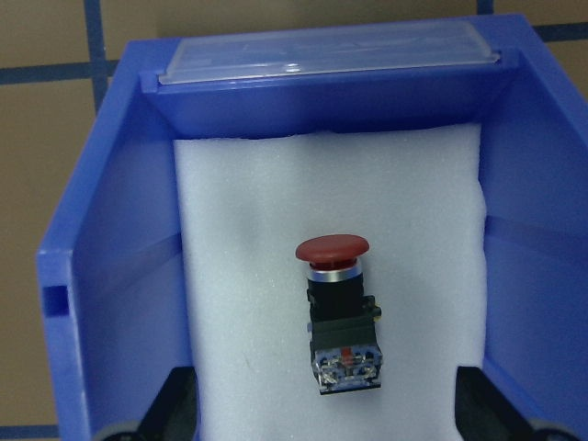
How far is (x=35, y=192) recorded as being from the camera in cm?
27.3

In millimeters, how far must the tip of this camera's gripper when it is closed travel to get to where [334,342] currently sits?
59

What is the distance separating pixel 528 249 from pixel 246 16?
0.668 feet

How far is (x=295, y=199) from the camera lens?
242 mm

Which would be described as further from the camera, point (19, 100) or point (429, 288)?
point (19, 100)

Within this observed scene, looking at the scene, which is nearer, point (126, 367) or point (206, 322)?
point (126, 367)

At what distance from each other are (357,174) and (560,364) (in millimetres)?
131

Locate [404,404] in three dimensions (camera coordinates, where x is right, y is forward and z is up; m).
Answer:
(0.064, 0.253, -0.108)

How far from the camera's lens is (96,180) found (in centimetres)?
15.8

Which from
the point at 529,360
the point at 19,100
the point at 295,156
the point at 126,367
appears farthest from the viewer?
the point at 19,100

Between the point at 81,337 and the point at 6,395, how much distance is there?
0.693ft

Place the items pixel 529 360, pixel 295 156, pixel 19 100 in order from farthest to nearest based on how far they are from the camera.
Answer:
pixel 19 100 → pixel 295 156 → pixel 529 360

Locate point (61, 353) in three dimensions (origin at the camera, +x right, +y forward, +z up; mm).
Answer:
(-77, 140, -43)

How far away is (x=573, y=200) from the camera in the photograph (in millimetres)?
164

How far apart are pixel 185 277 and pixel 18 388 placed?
154 millimetres

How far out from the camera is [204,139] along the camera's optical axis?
239mm

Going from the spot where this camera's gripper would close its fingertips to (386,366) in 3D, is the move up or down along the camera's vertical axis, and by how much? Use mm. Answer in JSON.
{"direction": "down", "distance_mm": 27}

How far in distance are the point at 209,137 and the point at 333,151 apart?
0.229 ft

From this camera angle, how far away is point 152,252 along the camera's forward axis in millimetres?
204

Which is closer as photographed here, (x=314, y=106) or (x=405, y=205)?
(x=314, y=106)

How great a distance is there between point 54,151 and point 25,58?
59 mm

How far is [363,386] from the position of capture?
8.72 inches

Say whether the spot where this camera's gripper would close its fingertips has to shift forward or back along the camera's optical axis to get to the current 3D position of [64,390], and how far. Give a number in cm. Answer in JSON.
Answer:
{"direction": "back", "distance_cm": 1.9}

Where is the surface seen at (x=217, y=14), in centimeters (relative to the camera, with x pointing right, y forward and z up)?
(-4.8, 25.8, 12.6)

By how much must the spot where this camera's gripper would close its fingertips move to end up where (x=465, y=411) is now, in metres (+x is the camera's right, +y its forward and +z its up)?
(0.042, -0.023, -0.003)

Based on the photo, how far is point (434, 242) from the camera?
0.242m

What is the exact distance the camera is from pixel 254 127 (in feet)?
0.765
